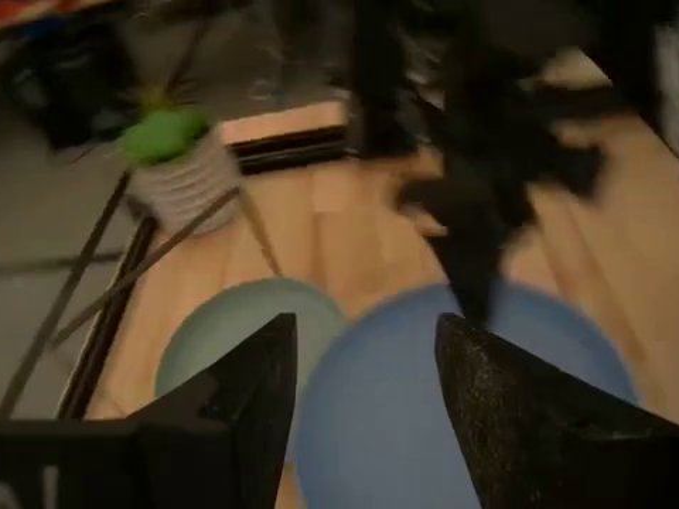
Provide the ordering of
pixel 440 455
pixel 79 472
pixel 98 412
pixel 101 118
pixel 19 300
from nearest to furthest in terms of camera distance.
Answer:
1. pixel 79 472
2. pixel 440 455
3. pixel 98 412
4. pixel 19 300
5. pixel 101 118

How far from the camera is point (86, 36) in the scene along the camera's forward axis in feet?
7.688

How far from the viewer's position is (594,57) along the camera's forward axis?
2.426 feet

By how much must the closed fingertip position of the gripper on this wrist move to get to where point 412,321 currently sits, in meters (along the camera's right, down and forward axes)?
(0.046, 0.030, 0.236)

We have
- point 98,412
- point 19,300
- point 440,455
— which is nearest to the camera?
point 440,455

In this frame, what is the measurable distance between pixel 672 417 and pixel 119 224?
2219 mm

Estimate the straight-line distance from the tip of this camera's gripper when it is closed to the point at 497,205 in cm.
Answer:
20.8

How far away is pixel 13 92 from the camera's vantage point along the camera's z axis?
96.58 inches

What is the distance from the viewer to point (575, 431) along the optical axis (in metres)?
0.057

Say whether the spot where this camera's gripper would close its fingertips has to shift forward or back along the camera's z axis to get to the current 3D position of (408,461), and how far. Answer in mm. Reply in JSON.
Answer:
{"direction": "forward", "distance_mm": 177}

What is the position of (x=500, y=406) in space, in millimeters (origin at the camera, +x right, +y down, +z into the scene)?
(26, 25, 75)

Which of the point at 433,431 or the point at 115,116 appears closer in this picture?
the point at 433,431

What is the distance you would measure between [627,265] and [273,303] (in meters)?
0.376

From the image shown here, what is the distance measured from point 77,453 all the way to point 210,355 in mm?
417

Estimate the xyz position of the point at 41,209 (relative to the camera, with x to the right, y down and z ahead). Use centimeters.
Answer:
(-154.8, -23.2, 234.3)

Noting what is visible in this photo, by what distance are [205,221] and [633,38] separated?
65.1 centimetres

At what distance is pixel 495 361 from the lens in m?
0.077

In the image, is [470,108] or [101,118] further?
[101,118]

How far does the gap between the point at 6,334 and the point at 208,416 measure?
218.6cm

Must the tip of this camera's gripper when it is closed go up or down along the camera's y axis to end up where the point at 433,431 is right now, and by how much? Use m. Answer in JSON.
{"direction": "down", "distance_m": 0.095}

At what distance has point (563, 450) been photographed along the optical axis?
0.058 metres

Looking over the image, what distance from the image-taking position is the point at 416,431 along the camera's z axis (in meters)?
0.296

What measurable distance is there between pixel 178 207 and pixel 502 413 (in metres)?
0.607

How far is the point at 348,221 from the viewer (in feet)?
2.017

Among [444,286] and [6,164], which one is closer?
[444,286]

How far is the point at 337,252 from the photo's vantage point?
1.896ft

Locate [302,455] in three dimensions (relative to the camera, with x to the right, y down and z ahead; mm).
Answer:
(-23, 124, 279)
